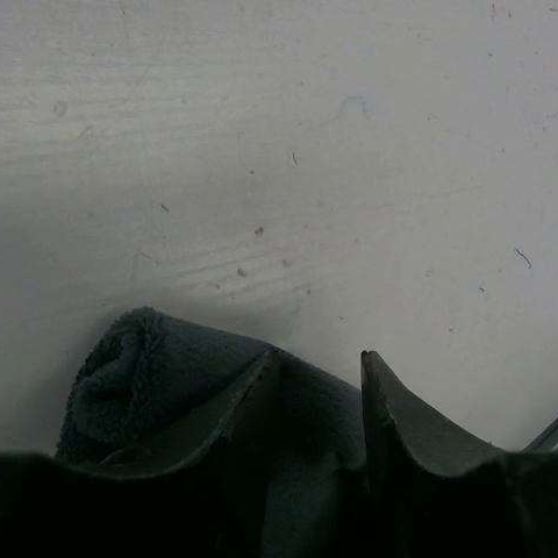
Question: How far apart are the jaw tips and the dark towel at (141,378)? Answer in centimeters. A rough figure will do. Number only.
Answer: 5

